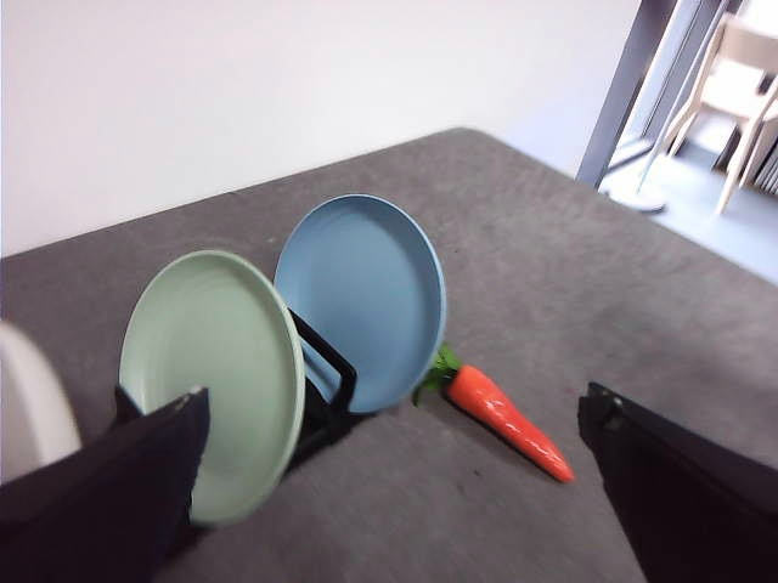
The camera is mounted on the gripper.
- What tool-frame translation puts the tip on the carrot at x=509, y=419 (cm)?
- right by 10.9 centimetres; down by 23.4 centimetres; forward by 34.7 centimetres
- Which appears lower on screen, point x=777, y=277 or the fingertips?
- the fingertips
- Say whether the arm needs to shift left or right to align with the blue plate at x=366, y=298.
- left
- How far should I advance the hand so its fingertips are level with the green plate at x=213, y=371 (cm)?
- roughly 29.1 centimetres
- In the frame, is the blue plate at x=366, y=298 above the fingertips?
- yes
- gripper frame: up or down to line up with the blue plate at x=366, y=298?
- down
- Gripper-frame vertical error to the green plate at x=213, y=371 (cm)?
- down by 15.0 centimetres
